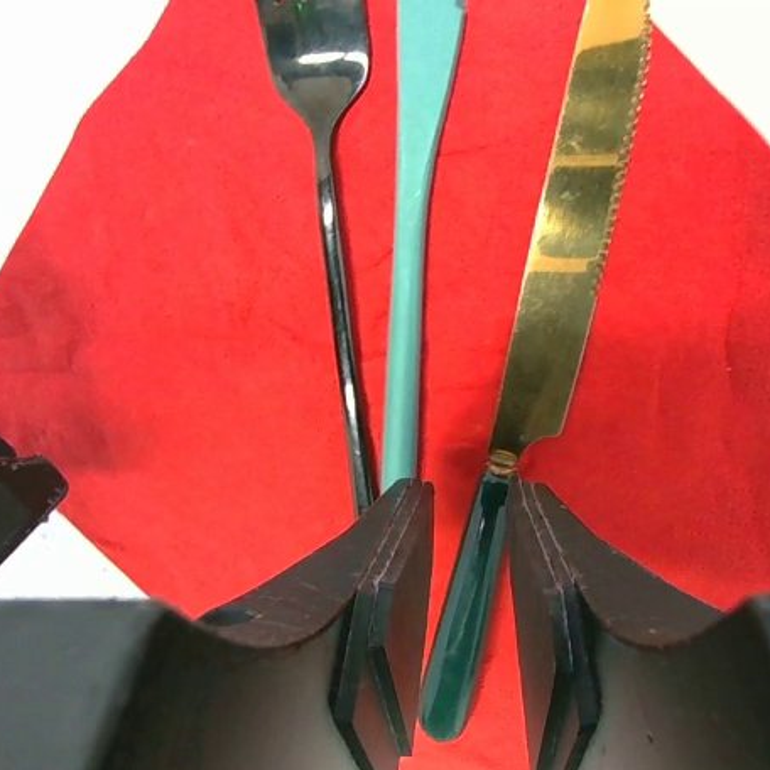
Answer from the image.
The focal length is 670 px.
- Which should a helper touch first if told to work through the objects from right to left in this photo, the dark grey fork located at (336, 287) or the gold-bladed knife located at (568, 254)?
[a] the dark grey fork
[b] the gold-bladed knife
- [b] the gold-bladed knife
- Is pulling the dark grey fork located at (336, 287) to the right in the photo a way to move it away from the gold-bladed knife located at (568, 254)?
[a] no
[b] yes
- [a] no
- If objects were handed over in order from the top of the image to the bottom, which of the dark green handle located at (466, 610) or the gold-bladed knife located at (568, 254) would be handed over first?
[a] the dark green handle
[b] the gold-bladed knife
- [b] the gold-bladed knife
